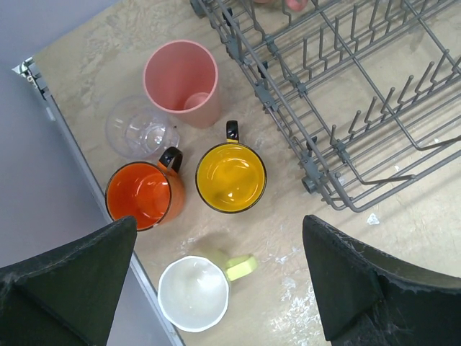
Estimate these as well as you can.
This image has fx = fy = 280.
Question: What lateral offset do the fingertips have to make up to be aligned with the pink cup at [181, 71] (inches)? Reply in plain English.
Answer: I need to move sideways to line up with the pink cup at [181, 71], and the move is 2.3 in left.

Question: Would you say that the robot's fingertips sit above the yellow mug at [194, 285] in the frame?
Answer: Yes.

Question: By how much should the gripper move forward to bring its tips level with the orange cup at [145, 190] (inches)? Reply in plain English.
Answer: Counting only the direction the gripper points, the orange cup at [145, 190] is ahead of the jaw tips by 7.7 in.

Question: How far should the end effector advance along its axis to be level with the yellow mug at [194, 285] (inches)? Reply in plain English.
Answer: Along where the gripper points, the separation between its tips and the yellow mug at [194, 285] is 3.2 in.

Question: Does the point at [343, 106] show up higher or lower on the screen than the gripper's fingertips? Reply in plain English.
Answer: The point at [343, 106] is higher in the photo.

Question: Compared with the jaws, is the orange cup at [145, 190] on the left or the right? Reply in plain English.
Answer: With respect to the fingers, the orange cup at [145, 190] is located on the left.

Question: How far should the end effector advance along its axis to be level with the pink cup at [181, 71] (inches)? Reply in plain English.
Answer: Along the tool axis, the pink cup at [181, 71] sits beyond the tool tip by 10.6 in.

